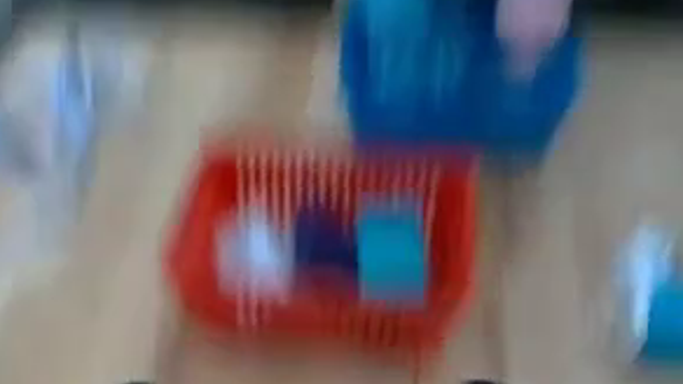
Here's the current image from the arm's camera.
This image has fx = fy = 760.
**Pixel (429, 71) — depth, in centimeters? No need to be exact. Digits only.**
49

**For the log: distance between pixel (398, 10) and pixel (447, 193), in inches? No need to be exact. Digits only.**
5

